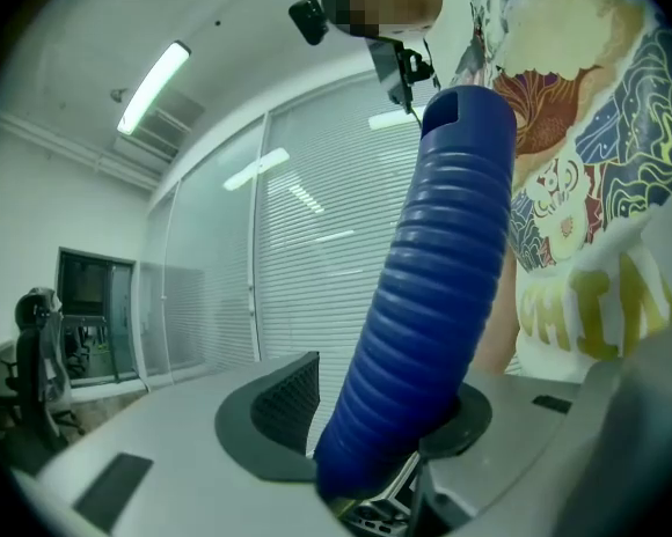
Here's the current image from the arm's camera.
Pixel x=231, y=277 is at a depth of thirty-five inches.
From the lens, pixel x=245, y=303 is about thirty-three inches away.
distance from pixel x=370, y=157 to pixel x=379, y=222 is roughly thirteen inches
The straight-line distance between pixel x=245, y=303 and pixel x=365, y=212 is twenty-eight inches.
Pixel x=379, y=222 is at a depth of twenty-five inches.
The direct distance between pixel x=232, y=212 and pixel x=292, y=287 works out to twenty-six inches.
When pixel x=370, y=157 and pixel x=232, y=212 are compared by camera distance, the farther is pixel x=232, y=212.
